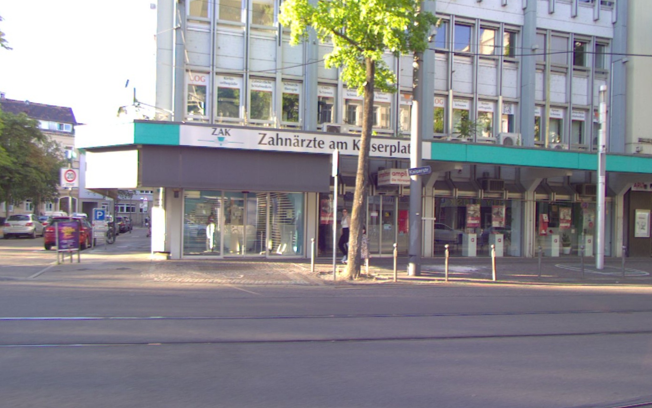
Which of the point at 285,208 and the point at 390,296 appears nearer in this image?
the point at 390,296

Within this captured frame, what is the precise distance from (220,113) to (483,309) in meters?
11.2

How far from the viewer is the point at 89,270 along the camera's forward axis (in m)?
11.3

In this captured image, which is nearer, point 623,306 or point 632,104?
point 623,306

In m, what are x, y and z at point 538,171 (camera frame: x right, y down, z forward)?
(8.28, -1.20, 19.11)

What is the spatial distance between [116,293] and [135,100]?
7438mm

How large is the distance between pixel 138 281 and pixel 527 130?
54.0 ft

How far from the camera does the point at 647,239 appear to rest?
71.8 feet

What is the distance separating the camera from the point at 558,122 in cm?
2129

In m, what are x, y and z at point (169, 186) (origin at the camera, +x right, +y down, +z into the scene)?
(-5.15, -0.55, 14.92)

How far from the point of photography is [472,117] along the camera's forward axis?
63.8 feet

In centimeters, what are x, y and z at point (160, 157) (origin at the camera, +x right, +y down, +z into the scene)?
(-472, -128, 1294)

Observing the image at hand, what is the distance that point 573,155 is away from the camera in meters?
17.7

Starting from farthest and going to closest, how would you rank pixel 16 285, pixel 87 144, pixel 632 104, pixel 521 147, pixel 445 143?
pixel 632 104
pixel 521 147
pixel 445 143
pixel 87 144
pixel 16 285

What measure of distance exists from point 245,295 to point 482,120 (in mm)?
15058

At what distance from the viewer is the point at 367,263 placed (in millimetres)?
14329

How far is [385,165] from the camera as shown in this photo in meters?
16.2

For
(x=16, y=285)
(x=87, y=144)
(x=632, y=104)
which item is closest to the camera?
(x=16, y=285)

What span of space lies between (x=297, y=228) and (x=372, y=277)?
19.1 feet

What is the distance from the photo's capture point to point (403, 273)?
12.7 metres

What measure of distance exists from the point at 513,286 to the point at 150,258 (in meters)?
9.85

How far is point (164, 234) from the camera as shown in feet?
48.7

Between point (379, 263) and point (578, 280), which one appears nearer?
point (578, 280)
